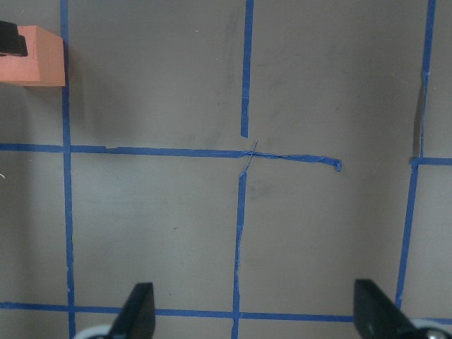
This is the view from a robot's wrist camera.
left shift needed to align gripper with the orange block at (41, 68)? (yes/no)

yes

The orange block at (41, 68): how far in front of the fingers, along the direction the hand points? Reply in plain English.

The remaining forward travel before the fingers are even with the orange block at (41, 68) is 0.237 m.

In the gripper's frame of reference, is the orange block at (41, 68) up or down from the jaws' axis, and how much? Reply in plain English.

For the arm to point straight at the orange block at (41, 68), its up/down shift in the gripper's frame is 0.153 m up.

